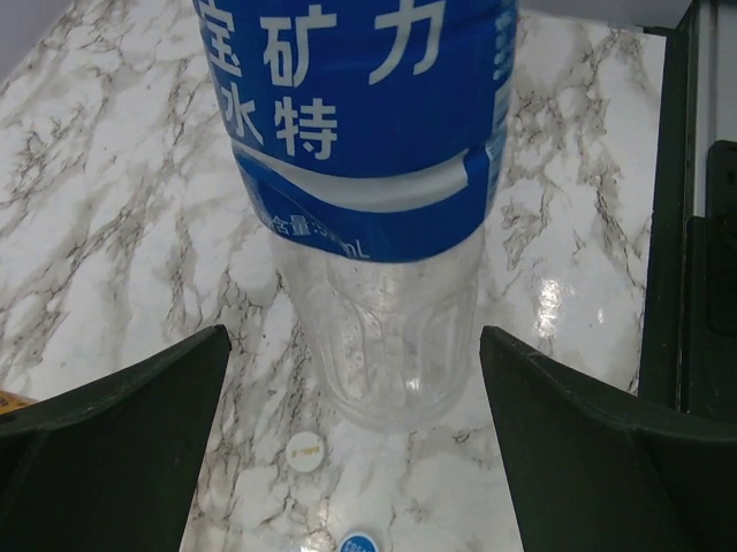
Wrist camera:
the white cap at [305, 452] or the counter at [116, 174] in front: The white cap.
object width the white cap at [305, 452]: 28mm.
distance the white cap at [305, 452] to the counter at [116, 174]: 336mm.
